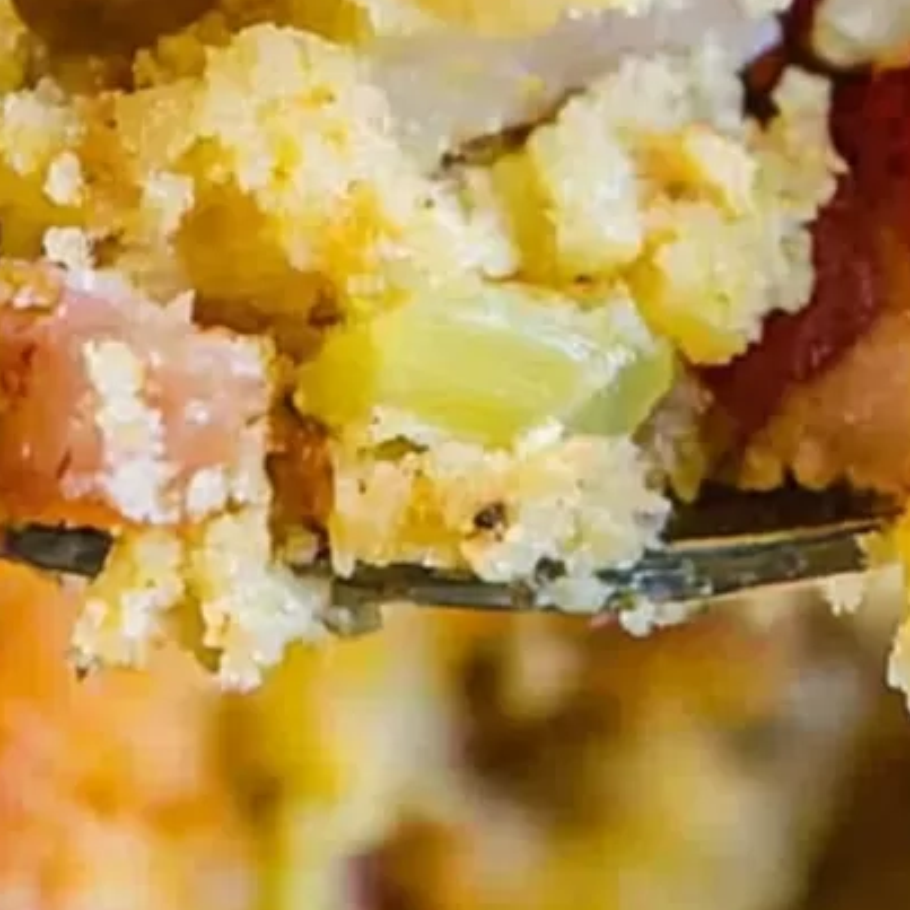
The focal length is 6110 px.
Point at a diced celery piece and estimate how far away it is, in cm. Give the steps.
Pixel: (491, 366)
Endpoints: (301, 380), (669, 360)
Apparent size = √((669 - 301)² + (380 - 360)²) = 369 px
True size ≈ 1.3 cm
Depth = focal length · true size / apparent size = 6110 · 1.3 / 369 = 21.5 cm
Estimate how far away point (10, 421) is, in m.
0.204
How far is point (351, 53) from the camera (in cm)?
21.2
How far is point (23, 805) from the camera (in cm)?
24.4
